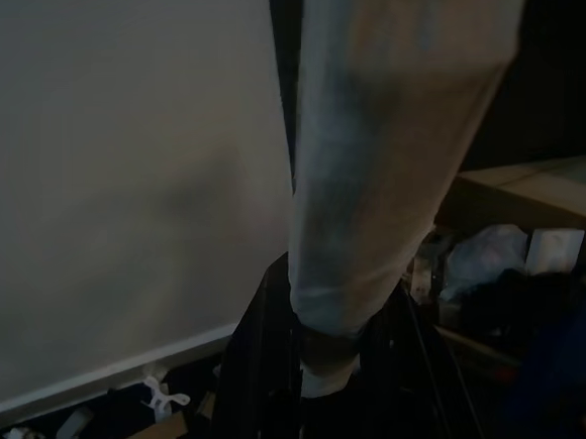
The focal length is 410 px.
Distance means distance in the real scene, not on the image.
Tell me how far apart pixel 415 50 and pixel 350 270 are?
0.031m

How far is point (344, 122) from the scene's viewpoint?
0.193 feet

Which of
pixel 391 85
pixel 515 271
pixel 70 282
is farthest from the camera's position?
pixel 515 271

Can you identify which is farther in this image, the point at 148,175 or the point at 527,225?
the point at 527,225

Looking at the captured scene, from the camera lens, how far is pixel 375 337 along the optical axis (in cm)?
7.3

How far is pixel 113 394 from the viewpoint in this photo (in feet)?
2.158

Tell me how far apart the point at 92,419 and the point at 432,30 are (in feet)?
2.473

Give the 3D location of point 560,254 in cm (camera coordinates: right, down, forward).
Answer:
(41.3, 5.5, 61.2)

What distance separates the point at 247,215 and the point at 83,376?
0.409 m

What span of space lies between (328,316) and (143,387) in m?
0.694

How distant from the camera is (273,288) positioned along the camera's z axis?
77 millimetres

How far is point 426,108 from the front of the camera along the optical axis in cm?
5.5

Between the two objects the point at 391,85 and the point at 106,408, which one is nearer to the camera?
the point at 391,85

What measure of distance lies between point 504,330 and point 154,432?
554 millimetres

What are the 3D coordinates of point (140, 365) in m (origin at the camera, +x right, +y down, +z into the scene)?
(-0.237, 0.228, 0.630)

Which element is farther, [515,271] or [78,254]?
[515,271]

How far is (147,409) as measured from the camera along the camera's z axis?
647 mm

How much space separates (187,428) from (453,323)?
449 mm

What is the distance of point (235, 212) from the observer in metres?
0.418

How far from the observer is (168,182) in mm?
359

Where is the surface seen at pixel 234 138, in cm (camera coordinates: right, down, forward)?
(-4.8, -6.8, 34.4)

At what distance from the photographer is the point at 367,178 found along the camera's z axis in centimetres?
6.3

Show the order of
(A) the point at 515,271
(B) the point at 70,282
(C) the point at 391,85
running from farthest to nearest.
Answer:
(A) the point at 515,271
(B) the point at 70,282
(C) the point at 391,85
